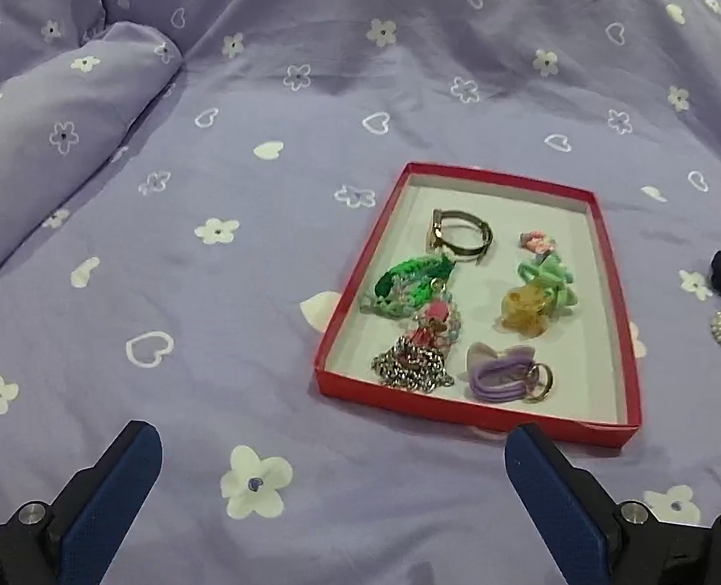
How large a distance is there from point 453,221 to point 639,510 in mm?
356

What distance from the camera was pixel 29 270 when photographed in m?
0.336

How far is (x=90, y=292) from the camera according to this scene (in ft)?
1.045

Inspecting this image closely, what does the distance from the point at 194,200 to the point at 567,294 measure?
376 mm

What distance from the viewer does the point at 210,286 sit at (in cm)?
32.8

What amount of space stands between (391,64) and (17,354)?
0.562 metres

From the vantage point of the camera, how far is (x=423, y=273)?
329mm

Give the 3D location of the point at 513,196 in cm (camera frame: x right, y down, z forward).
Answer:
(16.8, -10.6, 42.4)

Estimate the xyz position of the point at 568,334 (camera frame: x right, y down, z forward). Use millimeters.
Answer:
(161, 31, 289)

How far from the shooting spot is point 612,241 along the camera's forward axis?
371 millimetres

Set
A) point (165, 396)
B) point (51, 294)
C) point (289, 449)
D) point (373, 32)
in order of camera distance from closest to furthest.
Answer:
point (289, 449) → point (165, 396) → point (51, 294) → point (373, 32)

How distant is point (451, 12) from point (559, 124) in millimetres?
217

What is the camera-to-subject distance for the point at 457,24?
0.480 metres

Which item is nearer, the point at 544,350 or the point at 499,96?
the point at 544,350

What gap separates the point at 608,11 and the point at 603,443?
627 mm

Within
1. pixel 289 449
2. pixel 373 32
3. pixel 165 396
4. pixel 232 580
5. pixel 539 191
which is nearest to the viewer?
pixel 232 580

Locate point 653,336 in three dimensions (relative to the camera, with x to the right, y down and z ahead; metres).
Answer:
(0.245, 0.033, 0.279)

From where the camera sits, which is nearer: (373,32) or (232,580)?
(232,580)

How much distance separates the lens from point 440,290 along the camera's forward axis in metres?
0.320

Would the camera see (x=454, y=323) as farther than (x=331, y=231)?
No

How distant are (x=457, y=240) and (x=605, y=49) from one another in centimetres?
45.0

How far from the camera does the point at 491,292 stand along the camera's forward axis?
0.328 metres

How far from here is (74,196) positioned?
1.433 feet
